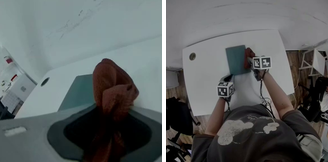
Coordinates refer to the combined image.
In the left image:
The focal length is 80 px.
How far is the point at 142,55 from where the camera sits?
0.184m

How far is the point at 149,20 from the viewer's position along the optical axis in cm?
16.0

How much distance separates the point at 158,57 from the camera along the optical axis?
0.473 feet

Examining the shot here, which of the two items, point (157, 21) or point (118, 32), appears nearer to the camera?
point (157, 21)

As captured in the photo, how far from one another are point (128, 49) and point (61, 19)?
303mm

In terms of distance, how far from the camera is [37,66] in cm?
79.9

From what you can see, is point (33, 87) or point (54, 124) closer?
point (54, 124)

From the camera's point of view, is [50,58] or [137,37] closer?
[137,37]

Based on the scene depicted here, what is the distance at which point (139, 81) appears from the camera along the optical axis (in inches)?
5.91

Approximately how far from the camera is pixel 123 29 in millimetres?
228

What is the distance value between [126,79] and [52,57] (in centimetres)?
53.4

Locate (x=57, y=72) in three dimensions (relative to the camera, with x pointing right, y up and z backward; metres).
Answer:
(-0.138, 0.046, -0.510)

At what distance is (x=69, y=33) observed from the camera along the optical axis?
0.350 meters

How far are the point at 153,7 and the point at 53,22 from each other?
40.5cm

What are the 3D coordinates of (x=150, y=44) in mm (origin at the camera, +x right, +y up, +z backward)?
(207, 106, -185)

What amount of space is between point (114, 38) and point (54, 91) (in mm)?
324

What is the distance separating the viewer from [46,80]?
0.540 metres
